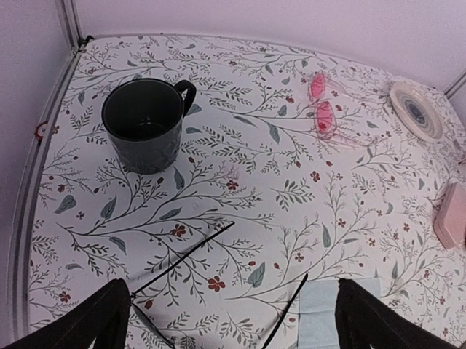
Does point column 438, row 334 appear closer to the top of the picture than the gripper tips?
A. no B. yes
A

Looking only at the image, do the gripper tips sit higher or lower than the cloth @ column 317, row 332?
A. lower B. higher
B

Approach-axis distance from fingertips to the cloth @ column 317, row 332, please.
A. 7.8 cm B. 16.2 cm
A

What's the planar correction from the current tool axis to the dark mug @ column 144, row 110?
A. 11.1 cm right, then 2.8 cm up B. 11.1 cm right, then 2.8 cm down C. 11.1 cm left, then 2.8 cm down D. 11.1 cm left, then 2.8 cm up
D

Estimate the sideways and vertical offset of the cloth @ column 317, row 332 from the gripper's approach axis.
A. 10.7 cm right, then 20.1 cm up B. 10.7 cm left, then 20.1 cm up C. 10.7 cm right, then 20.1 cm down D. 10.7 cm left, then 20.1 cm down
C

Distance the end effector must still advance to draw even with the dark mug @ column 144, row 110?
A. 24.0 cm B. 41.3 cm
A

